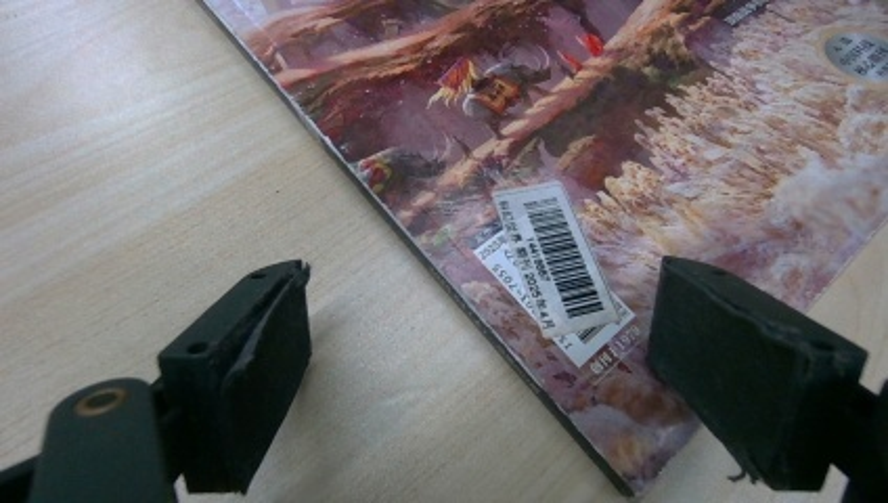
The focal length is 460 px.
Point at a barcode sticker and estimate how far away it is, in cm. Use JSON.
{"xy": [566, 288], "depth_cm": 10.6}
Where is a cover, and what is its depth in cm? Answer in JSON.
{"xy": [574, 139], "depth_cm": 12.8}
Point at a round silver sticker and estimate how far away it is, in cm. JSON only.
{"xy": [855, 49], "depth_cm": 15.3}
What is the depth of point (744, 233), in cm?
11.6
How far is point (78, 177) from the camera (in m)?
0.12
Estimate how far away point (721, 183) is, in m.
0.12
